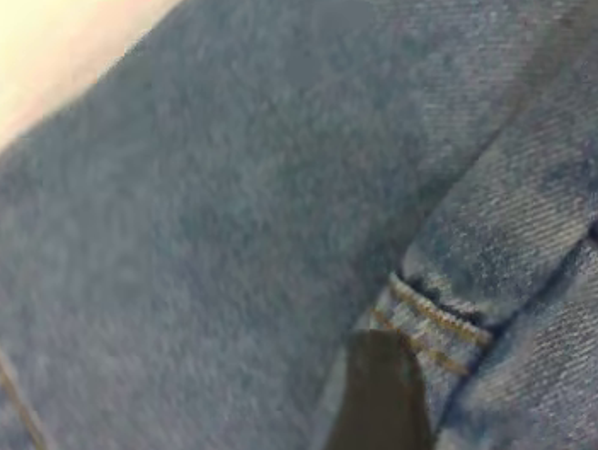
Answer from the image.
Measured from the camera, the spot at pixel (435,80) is 18.2 centimetres away.
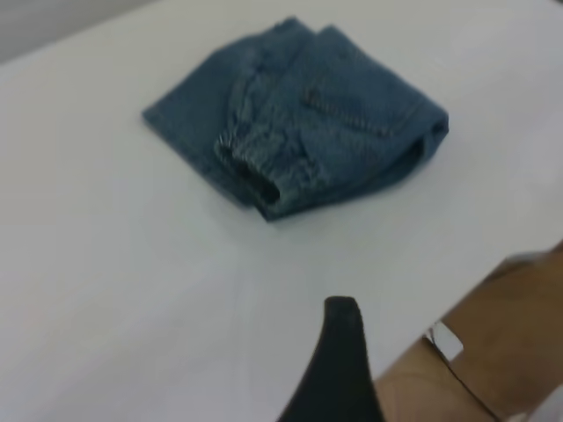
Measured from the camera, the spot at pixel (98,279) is 50.5 centimetres away.
